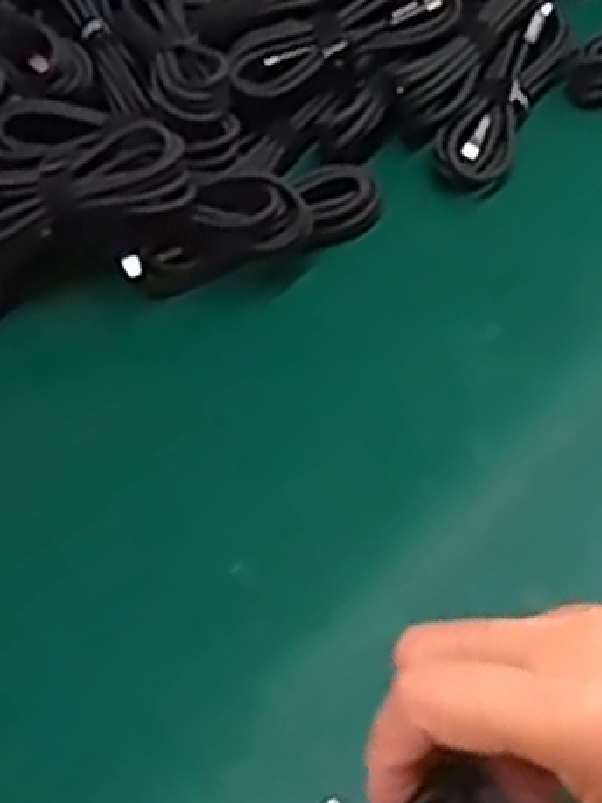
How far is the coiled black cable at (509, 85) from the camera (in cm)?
56.3
